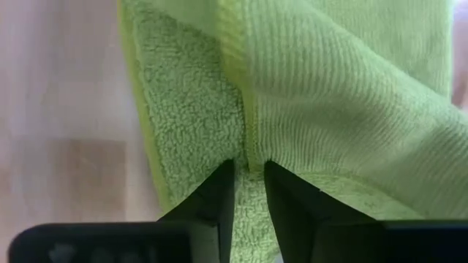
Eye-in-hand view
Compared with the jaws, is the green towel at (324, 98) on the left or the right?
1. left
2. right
2.
